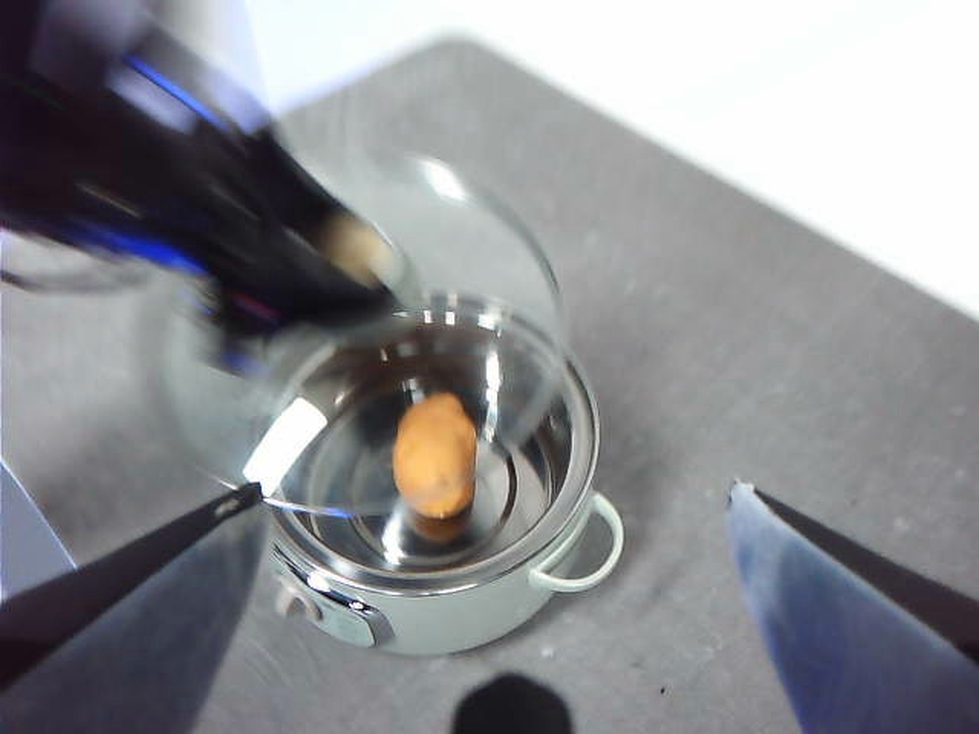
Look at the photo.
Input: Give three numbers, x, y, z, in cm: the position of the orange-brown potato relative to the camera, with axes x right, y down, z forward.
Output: (-4.6, 6.4, 49.1)
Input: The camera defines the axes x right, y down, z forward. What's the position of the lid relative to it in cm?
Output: (-4.5, -11.7, 75.9)
